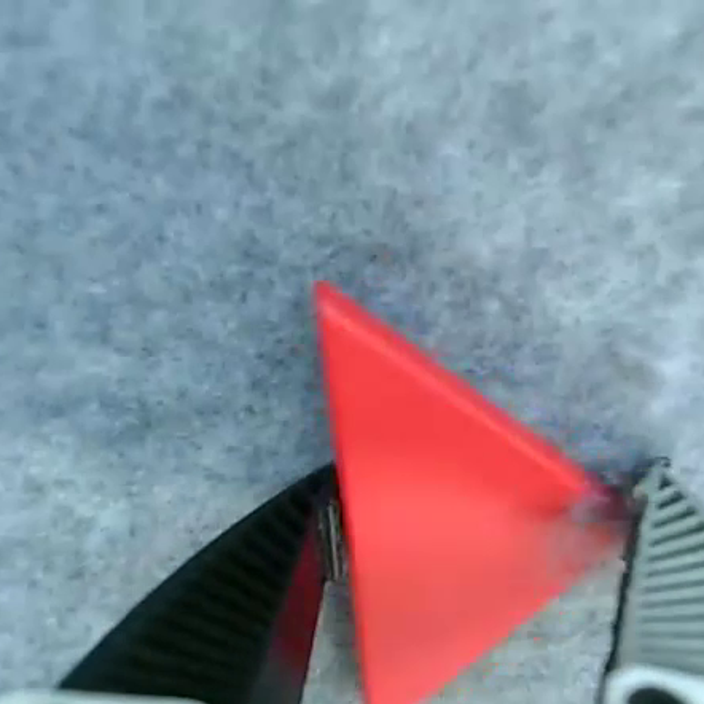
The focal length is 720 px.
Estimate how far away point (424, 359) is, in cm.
10.0
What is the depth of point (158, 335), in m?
0.099
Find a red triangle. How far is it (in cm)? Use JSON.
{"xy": [461, 502], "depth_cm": 11.2}
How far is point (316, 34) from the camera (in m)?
0.078
